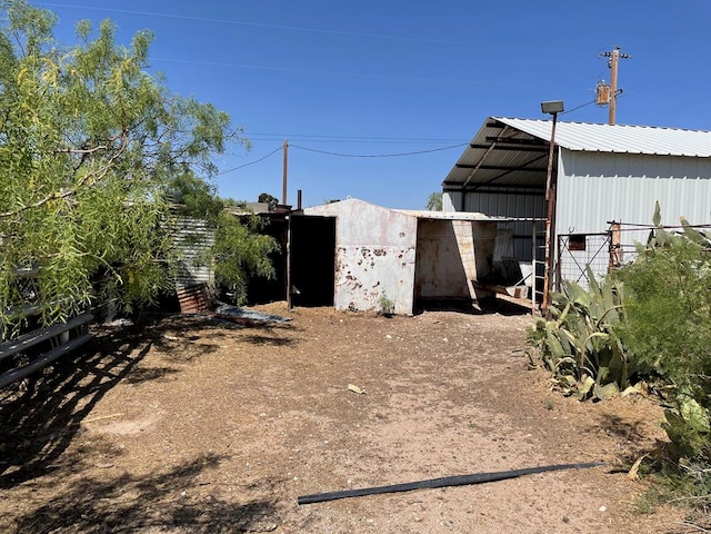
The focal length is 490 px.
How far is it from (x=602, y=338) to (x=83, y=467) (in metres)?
5.30

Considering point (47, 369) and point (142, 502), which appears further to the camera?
point (47, 369)

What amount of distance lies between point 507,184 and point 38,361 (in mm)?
16965

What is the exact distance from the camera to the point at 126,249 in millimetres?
5438

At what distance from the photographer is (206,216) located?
9.77 m

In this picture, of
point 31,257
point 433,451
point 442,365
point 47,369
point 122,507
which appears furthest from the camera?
point 442,365

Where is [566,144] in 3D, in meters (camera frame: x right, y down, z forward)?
(5.16, -3.01, 12.11)

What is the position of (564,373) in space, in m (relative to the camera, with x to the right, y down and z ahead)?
(2.69, 1.36, 6.33)

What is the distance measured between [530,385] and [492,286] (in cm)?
707

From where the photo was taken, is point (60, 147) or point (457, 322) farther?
point (457, 322)

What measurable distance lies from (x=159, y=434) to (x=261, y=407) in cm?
114

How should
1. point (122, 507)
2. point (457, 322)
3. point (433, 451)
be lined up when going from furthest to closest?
point (457, 322) → point (433, 451) → point (122, 507)

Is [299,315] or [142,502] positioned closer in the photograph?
[142,502]

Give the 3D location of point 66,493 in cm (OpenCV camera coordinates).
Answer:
(-205, 160, 350)

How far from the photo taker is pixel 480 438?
4707mm

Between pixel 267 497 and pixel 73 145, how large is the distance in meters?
5.53

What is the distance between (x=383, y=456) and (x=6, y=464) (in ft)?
10.00

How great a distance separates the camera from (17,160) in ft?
8.55

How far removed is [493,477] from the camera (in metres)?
3.79

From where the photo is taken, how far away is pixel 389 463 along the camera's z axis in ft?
13.5

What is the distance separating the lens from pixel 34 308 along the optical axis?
4.17m

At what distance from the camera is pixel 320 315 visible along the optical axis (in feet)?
38.7

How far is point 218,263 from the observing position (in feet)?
31.8
